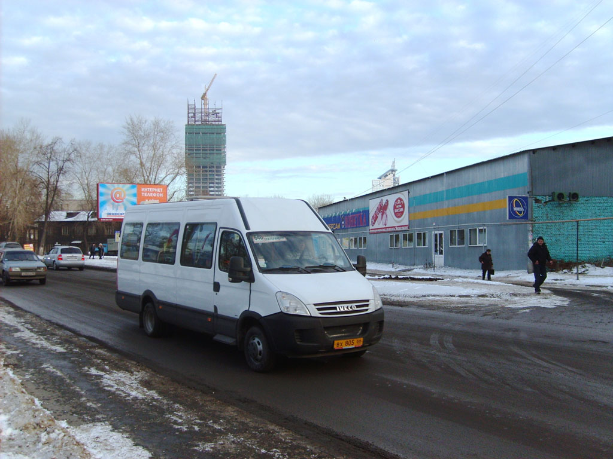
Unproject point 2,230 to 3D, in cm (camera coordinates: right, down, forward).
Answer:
(-3850, 19, 6519)

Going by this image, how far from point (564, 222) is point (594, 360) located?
18693 millimetres

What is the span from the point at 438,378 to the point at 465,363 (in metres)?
1.05

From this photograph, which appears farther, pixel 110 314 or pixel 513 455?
pixel 110 314

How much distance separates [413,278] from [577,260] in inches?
270

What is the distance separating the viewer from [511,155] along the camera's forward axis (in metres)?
27.2

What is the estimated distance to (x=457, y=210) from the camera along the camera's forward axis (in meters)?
31.6

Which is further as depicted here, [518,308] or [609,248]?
[609,248]

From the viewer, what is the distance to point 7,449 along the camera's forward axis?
4.08m

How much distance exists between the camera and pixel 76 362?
755 cm

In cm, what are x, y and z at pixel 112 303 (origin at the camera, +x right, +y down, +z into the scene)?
(-558, 215, 1482)

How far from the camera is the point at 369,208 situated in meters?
43.4

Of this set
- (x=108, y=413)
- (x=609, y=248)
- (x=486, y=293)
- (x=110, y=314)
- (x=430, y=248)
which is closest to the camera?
(x=108, y=413)

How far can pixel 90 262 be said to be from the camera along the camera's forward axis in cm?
4662

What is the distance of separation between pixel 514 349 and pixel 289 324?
417cm

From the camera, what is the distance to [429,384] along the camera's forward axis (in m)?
6.30

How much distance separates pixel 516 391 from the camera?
236 inches

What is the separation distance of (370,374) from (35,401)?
3.95 m

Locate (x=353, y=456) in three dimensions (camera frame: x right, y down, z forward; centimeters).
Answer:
(38, 185, 418)

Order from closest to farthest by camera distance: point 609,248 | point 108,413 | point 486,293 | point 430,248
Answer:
point 108,413 → point 486,293 → point 609,248 → point 430,248

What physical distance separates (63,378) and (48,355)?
1635 mm

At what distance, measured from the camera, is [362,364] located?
7270 millimetres

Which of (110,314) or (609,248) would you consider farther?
(609,248)
